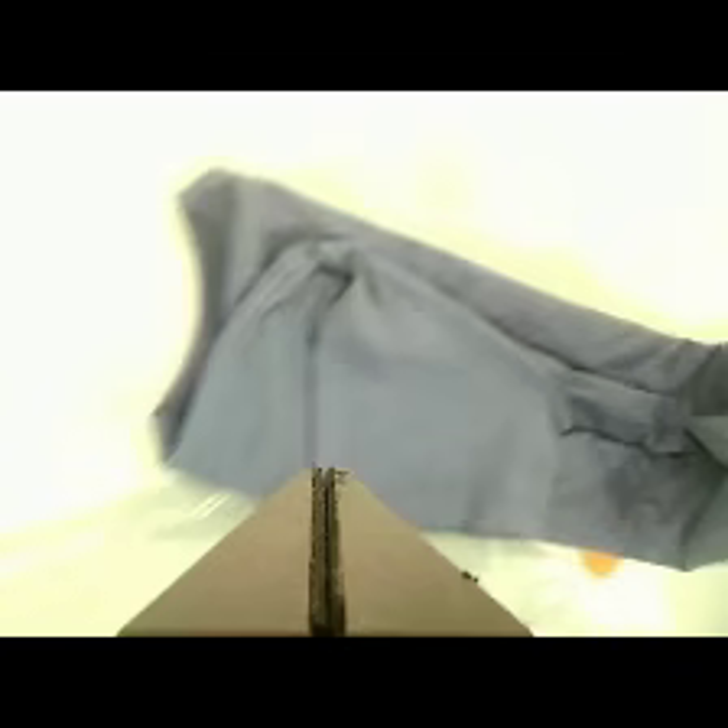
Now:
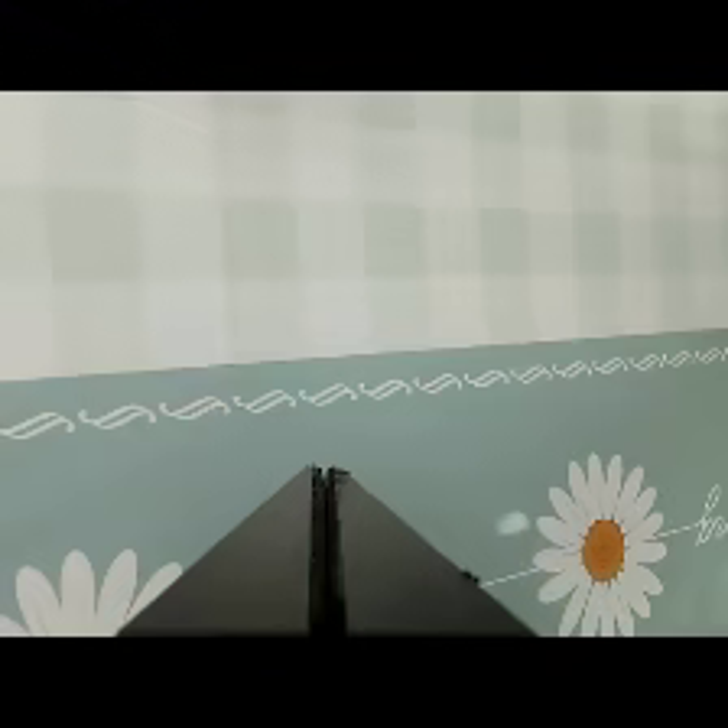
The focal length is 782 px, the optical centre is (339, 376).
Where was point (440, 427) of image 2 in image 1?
[426, 483]
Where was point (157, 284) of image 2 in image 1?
[155, 424]
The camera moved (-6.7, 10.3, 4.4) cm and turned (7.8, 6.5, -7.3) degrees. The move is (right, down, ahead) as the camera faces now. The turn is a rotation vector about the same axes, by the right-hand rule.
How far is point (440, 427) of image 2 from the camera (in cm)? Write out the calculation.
Match in image 1: (426, 483)
Lens distortion: small
Corrected for the turn = (426, 483) rotated by (-7.8, -6.5, 7.3) degrees = (317, 598)
Disparity in y = 598 − 427 = 171 px
Pixels from centre = 598 − 376 = 222 px
Depth = (focal length × move down − pixels from centre × move ahead) ÷ disparity = (782 × 10.3 − 222 × 4.4) ÷ 171 = (8054.6 − 976.8) ÷ 171 = 7077.8 ÷ 171 = 41.4 cm
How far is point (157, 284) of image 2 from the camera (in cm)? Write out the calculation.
Match in image 1: (155, 424)
Lens distortion: small
Corrected for the turn = (155, 424) rotated by (-7.8, -6.5, 7.3) degrees = (43, 505)
Disparity in y = 505 − 284 = 221 px
Pixels from centre = 505 − 376 = 129 px
Depth = (focal length × move down − pixels from centre × move ahead) ÷ disparity = (782 × 10.3 − 129 × 4.4) ÷ 221 = (8054.6 − 567.6) ÷ 221 = 7487 ÷ 221 = 33.9 cm
